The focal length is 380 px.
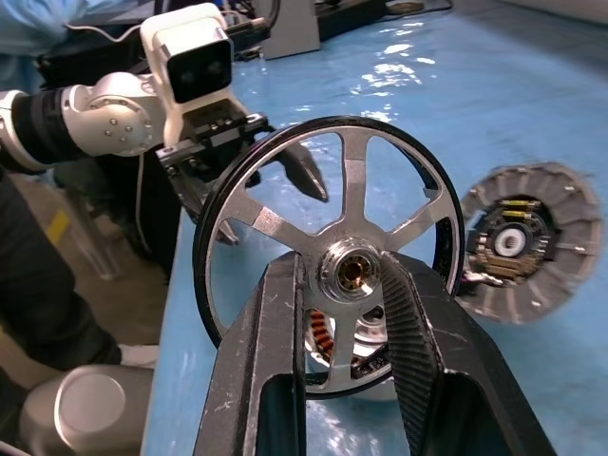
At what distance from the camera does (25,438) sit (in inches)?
13.59

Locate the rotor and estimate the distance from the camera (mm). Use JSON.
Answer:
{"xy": [332, 275], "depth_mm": 102}

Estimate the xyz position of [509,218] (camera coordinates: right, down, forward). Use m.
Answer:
(0.118, -0.006, 0.210)

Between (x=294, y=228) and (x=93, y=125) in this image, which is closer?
(x=294, y=228)

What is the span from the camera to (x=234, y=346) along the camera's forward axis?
0.067 metres

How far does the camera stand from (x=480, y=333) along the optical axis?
67mm

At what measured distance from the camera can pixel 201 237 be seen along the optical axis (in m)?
0.096

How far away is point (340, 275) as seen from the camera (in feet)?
0.338

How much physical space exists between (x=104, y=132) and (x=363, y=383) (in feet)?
0.967

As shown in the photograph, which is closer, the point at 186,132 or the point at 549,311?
the point at 549,311

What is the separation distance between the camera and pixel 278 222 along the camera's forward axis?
0.099 m

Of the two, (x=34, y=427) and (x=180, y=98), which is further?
(x=34, y=427)

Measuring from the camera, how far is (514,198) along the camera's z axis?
0.693ft

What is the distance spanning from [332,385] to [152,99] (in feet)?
0.891

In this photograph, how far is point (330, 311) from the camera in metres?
0.108

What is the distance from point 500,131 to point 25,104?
484 mm

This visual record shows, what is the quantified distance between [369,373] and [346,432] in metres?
0.107

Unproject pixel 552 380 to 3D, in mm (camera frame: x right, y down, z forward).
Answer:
(143, 85, 210)
